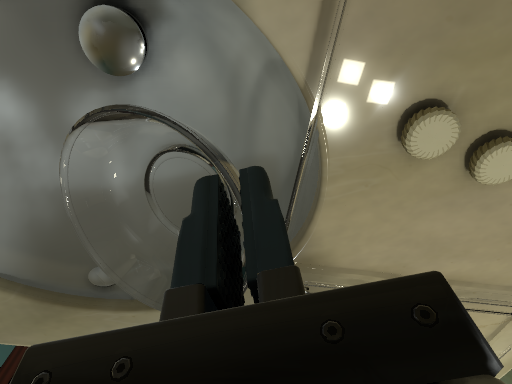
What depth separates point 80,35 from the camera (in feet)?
0.975

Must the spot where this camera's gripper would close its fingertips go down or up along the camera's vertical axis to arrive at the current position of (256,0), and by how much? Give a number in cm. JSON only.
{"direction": "up", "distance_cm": 12.1}

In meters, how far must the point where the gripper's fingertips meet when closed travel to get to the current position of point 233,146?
0.235

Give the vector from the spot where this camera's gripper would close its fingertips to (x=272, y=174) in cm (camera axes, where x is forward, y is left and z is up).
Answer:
(21.0, -2.6, 2.6)

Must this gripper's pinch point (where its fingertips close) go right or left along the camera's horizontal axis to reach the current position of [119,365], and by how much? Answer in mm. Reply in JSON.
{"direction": "left", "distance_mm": 21}

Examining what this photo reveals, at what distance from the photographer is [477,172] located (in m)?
0.227

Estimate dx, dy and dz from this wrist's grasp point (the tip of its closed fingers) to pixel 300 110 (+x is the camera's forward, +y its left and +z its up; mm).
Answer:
(139, -47, 79)

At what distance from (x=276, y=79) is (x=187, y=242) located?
226 millimetres

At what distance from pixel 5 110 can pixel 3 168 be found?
71 mm

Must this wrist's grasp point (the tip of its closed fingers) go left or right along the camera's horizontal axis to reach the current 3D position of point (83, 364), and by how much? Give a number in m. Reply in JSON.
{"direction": "left", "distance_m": 0.029}

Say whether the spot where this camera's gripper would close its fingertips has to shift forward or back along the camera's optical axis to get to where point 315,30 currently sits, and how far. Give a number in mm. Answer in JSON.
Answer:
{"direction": "forward", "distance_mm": 58}

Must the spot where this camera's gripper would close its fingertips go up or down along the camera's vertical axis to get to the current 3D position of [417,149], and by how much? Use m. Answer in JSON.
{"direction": "up", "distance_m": 0.036}

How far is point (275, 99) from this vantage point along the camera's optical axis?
29.9cm

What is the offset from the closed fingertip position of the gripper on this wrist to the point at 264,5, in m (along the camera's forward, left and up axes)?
(0.051, -0.012, 0.119)

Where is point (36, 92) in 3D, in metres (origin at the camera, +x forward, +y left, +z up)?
(0.339, 0.249, 0.113)

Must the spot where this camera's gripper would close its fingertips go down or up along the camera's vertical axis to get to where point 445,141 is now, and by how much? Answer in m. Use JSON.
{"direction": "up", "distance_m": 0.041}

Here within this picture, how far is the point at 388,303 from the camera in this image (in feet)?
0.197

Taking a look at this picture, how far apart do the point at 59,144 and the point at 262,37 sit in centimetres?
28.5

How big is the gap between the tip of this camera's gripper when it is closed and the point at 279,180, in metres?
0.208

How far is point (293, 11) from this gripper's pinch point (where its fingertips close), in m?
0.131
